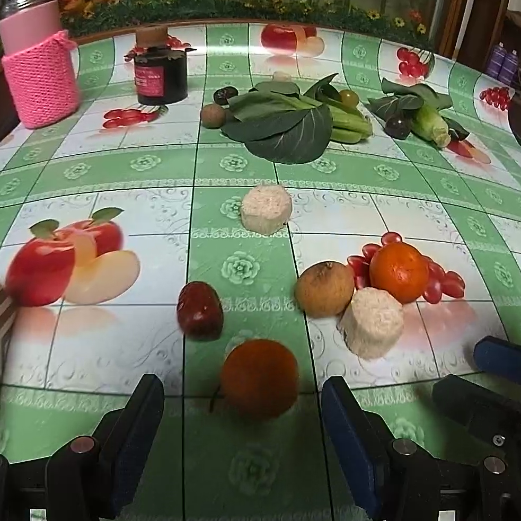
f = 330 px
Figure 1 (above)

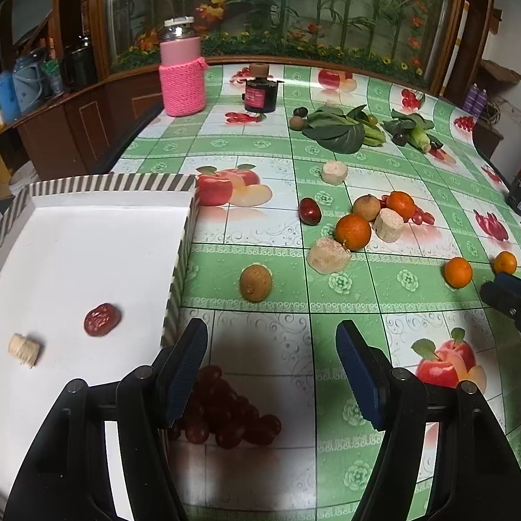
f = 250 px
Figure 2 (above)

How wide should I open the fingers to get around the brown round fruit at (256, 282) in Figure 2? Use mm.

24 millimeters

